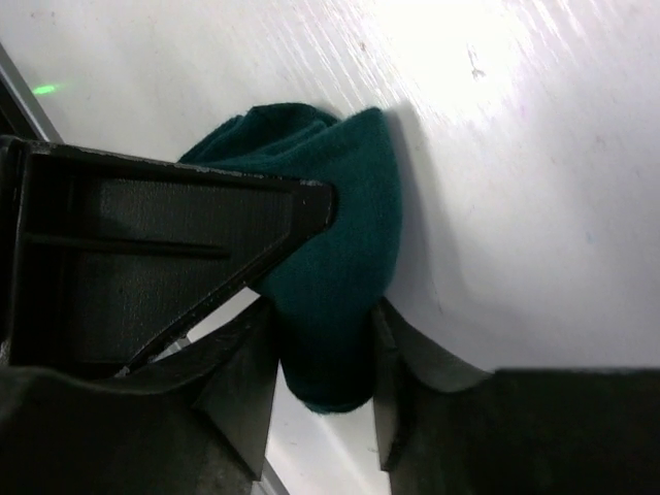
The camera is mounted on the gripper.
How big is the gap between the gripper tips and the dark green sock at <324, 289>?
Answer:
roughly 27 mm
